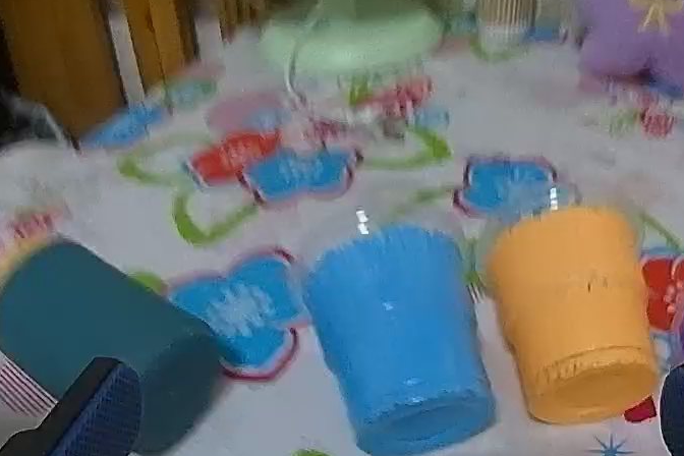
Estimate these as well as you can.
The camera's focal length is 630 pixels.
When the blue cup located at <391, 304> is spotted before the orange cup located at <566, 277> during a straight side-to-side glance across the photo, toward which side, left or right, is the glance moving?
1: left
2: right
Answer: 2
Suppose the blue cup located at <391, 304> leans over sideways onto the orange cup located at <566, 277>. Which side of the blue cup located at <391, 304> should be propped, left or right, camera's view?
1: left
2: right
Answer: 2
